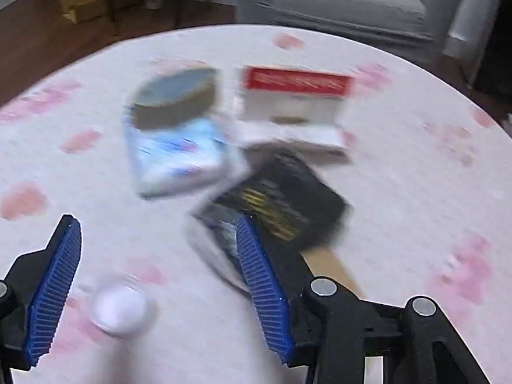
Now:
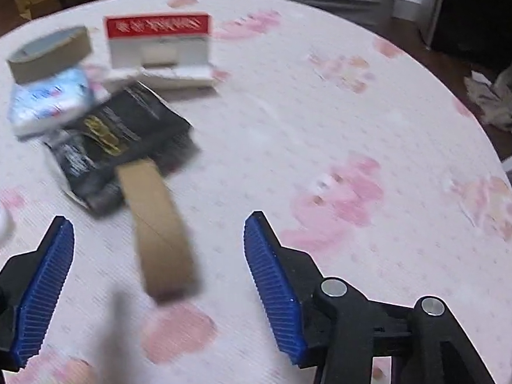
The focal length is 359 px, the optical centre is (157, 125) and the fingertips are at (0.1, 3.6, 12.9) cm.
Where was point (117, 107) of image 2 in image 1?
[276, 180]
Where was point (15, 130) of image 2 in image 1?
[140, 186]
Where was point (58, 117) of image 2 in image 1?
[195, 178]
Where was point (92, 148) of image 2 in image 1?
[258, 229]
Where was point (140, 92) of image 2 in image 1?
[291, 161]
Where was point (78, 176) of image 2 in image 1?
[249, 262]
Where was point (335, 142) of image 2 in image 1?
[454, 219]
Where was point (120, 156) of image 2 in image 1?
[293, 241]
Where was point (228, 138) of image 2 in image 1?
[368, 212]
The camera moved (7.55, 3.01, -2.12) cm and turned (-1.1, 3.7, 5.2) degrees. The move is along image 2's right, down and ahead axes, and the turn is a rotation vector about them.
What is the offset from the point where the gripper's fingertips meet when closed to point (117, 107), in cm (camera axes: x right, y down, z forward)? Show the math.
In image 1: (276, 180)
Lens distortion: small
With the camera's turn undone = (276, 180) rotated by (1.1, -3.7, -5.2) degrees = (255, 162)
Disparity in x = 255 − 117 = 138 px
Pixels from centre = 255 − 157 = 98 px
Depth = (focal length × move right − pixels from centre × move ahead) / disparity = (359 × 7.55 − 98 × (-2.12)) / 138 = (2710.45 − (-207.76)) / 138 = 2918.21 / 138 = 21.1 cm
Right of the camera = (x − centre x) × depth / focal length = (117 − 157) × 21.1 / 359 = -2.4 cm
Down from the camera = (y − centre y) × depth / focal length = (107 − 125) × 21.1 / 359 = -1.1 cm
Offset = (right, down, depth) − fingertips = (-2.4, -1.1, 21.1) − (0.1, 3.6, 12.9) = (-2.5, -4.7, 8.2) cm
Between the fingers? no
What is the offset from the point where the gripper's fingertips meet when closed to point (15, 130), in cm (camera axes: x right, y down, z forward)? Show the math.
In image 1: (140, 186)
Lens distortion: too large to triangulate
Depth ≈ 22.7 cm
Right of the camera ≈ -9.5 cm
Down from the camera ≈ 0.3 cm
Offset = (right, down, depth) − fingertips = (-9.5, 0.3, 22.7) − (0.1, 3.6, 12.9) = (-9.6, -3.3, 9.8) cm
Between the fingers? no
